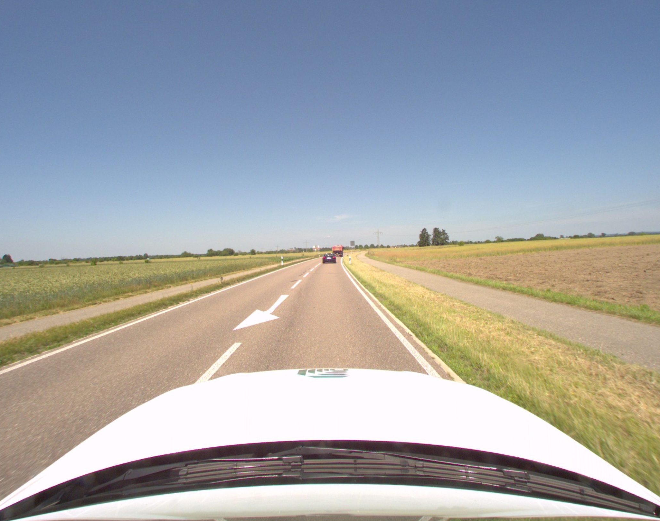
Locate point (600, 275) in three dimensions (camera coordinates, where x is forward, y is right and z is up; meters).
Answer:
(17.61, 14.69, -0.76)

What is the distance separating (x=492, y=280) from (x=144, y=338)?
53.1 ft

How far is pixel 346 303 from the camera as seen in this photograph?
9121 millimetres

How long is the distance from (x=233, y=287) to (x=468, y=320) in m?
10.1

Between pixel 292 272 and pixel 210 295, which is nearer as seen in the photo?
pixel 210 295

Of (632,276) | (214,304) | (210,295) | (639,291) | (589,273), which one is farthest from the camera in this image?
(589,273)

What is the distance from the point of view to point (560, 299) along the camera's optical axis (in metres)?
10.4

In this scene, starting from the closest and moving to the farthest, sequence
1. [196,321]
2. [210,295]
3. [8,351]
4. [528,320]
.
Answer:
[8,351] < [196,321] < [528,320] < [210,295]

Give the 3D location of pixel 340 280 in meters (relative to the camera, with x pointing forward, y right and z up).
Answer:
(16.35, 0.50, -1.03)

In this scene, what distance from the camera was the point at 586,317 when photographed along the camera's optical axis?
8198 millimetres

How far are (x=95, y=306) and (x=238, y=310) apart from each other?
9305mm

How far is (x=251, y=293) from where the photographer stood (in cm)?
1164

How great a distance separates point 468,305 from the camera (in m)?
9.21

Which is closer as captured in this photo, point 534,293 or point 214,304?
point 214,304

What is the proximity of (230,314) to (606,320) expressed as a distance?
29.7 feet

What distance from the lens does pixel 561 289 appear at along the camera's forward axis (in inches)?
532

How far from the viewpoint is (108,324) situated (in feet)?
22.4

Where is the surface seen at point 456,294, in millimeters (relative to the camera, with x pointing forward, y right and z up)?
(12452, 4910, -1306)

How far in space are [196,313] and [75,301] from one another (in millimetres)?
9964

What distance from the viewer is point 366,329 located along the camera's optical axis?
6164 millimetres

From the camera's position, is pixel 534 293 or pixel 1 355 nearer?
pixel 1 355

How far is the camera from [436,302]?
961cm

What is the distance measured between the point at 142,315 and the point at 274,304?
11.1 ft
